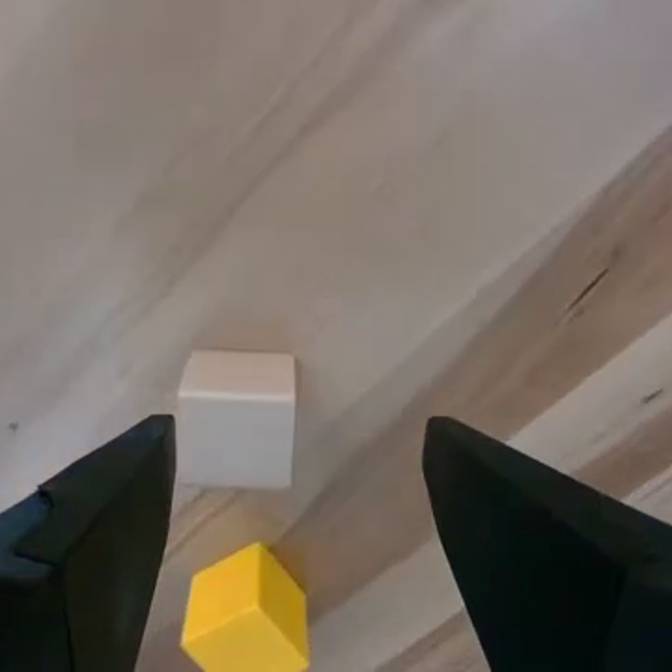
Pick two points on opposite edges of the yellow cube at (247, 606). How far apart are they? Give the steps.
True size ≈ 3.9 cm
Endpoints: (187, 606), (305, 606)
Size in the image = 305 - 187 = 118 px
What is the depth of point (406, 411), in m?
0.185
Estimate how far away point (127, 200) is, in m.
0.165
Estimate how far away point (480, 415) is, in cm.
18.5
